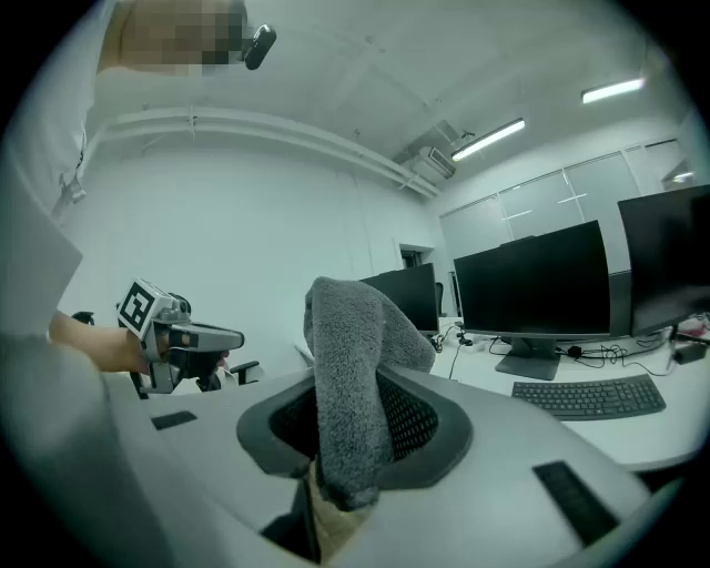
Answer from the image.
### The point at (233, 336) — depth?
Its depth is about 0.206 metres.

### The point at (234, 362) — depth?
Its depth is about 1.151 metres.

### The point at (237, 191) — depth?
Its depth is about 1.319 metres.

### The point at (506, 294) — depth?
Its depth is about 0.468 metres.

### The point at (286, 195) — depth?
Its depth is about 1.614 metres.

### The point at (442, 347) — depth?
Its depth is about 0.780 metres.

